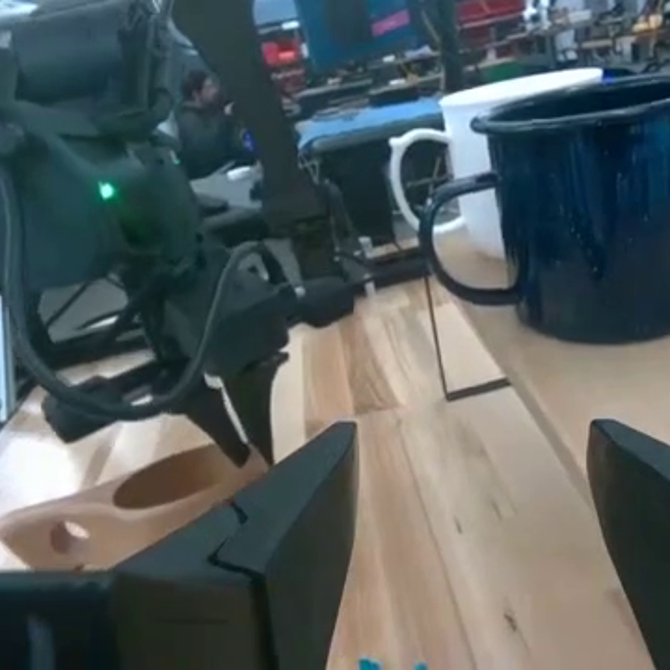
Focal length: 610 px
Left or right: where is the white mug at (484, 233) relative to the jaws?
Right.
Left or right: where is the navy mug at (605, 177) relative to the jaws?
Right.
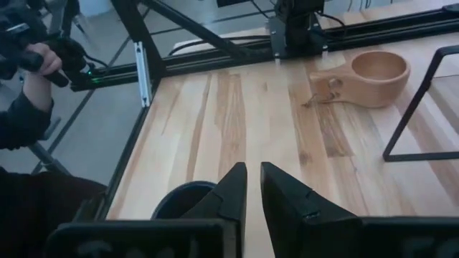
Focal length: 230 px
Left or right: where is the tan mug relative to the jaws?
Right.
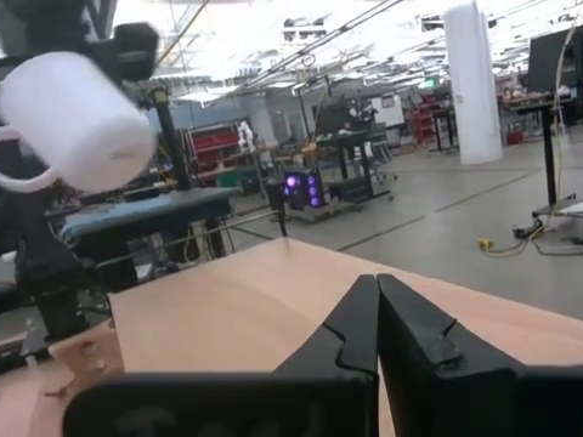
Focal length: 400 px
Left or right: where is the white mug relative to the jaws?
Left.
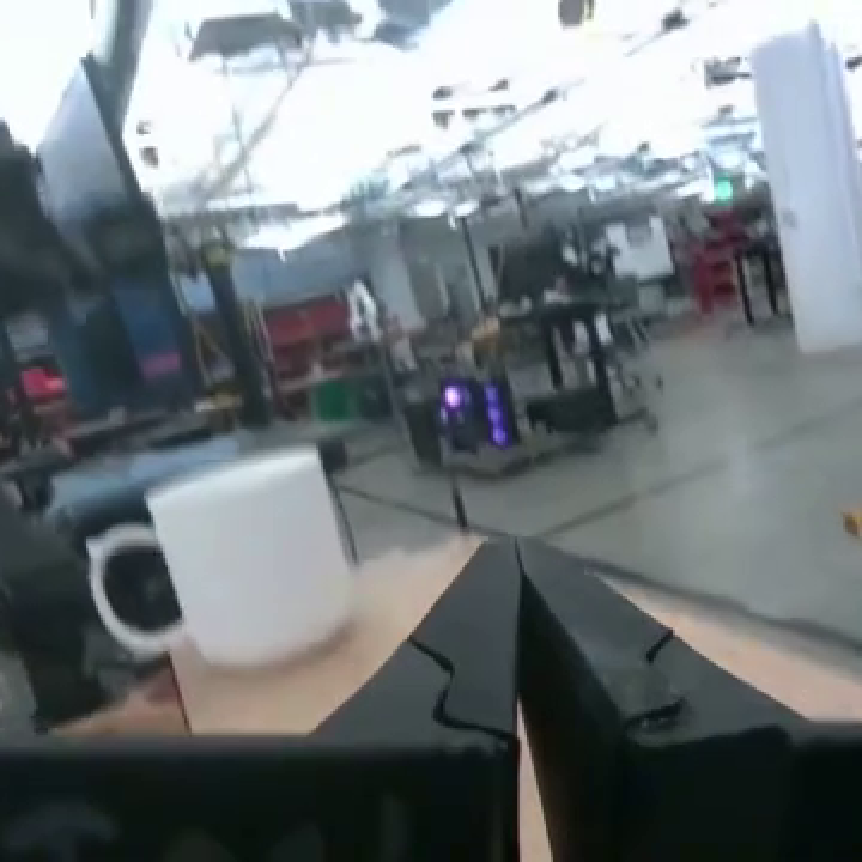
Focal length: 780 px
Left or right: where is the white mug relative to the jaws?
Left.
